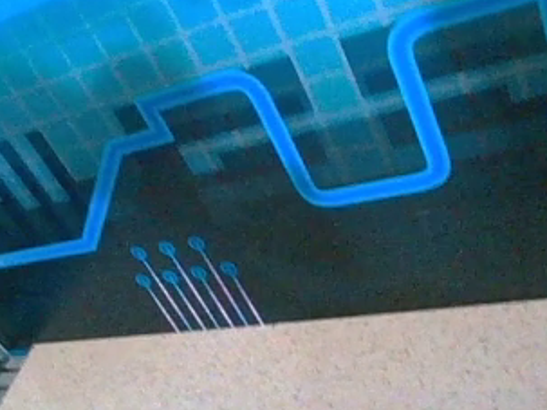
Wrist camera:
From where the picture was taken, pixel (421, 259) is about 65cm away.
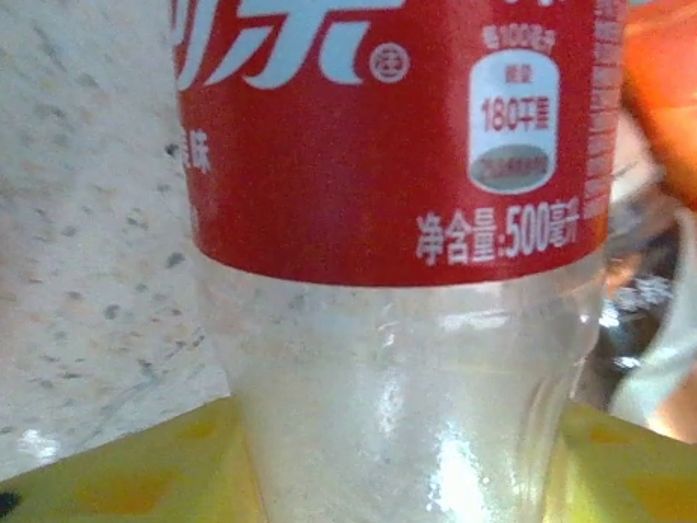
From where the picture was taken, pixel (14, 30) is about 13cm away.
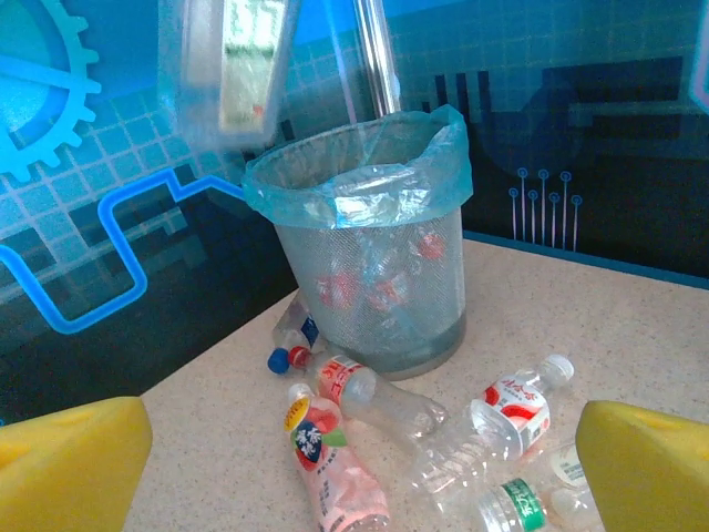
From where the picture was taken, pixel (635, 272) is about 66cm away.
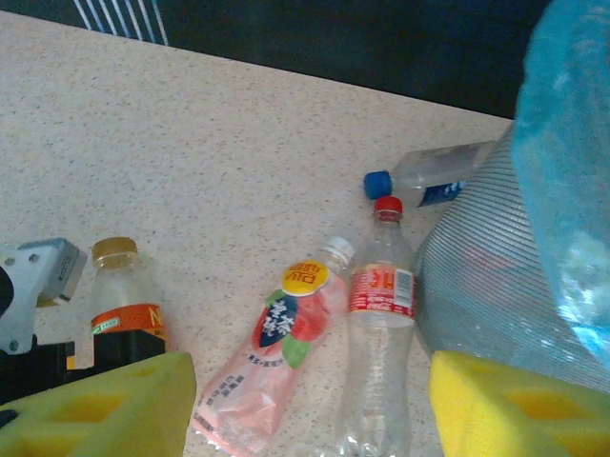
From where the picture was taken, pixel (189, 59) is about 50cm away.
